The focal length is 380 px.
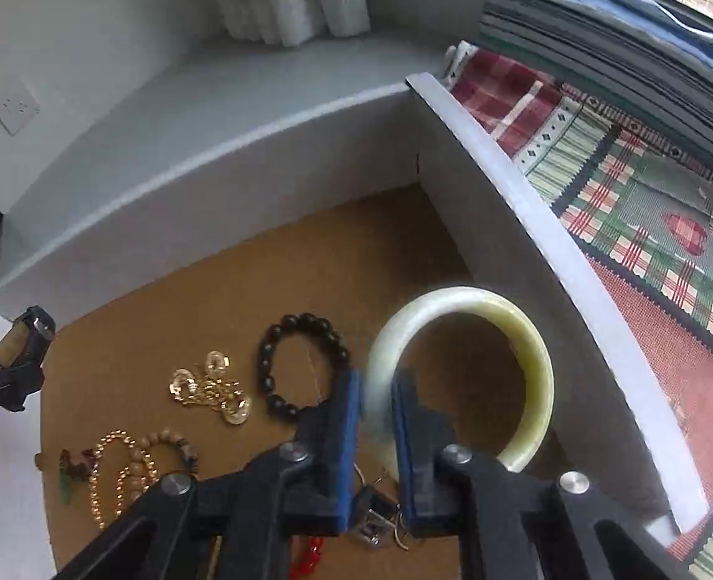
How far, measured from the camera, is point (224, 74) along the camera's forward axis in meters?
0.554

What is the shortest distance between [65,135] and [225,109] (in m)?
0.455

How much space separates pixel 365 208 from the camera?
0.320 meters

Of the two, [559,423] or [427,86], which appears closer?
[559,423]

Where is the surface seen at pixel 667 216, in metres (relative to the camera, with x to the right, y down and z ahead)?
(0.279, -0.064, 0.255)

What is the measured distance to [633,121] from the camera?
0.299 metres

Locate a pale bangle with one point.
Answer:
[528,362]

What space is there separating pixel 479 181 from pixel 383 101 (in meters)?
0.099

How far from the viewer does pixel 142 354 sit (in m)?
0.296

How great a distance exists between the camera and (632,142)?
29.6 cm

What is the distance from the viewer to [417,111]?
0.821 feet

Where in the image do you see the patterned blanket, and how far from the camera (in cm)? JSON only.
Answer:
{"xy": [690, 250], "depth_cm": 23.4}

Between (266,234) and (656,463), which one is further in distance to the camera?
(266,234)

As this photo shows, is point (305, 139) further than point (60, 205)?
No

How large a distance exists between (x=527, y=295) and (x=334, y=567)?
0.656 feet

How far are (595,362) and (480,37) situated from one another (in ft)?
1.411

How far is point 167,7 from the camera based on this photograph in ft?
1.845

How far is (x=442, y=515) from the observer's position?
6.6 centimetres

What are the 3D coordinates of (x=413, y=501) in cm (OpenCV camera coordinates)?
(1.1, 4.4, 7.0)
